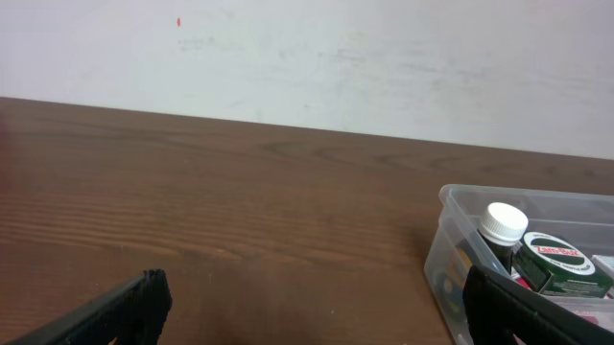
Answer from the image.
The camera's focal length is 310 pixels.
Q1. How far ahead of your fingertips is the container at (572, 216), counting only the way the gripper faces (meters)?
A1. 0.197 meters

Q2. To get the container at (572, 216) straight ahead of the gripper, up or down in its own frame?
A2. down

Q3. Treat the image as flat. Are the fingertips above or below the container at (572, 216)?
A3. below

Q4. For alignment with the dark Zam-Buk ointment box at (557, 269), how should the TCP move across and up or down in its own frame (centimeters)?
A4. 20.8 centimeters right, then 11.3 centimeters down

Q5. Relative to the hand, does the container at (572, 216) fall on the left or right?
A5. right

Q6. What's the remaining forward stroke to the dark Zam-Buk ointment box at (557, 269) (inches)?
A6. 4.9 inches

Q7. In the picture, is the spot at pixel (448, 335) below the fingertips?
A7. yes

